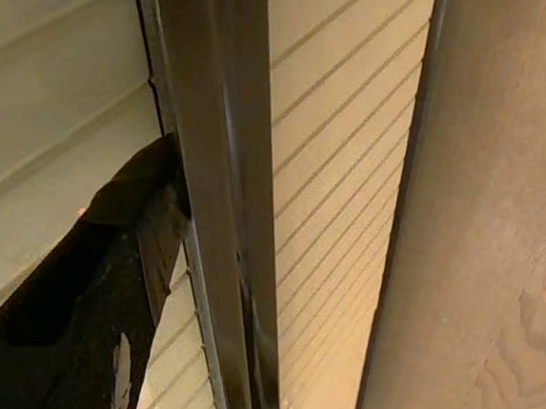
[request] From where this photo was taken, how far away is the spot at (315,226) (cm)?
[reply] 25.3 centimetres
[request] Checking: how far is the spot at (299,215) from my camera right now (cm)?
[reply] 23.2 centimetres
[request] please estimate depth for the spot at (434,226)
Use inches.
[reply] 19.2 inches
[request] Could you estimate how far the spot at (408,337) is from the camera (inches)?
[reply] 24.3 inches
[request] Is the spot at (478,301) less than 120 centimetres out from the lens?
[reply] yes
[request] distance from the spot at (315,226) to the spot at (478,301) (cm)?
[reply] 31.5 centimetres
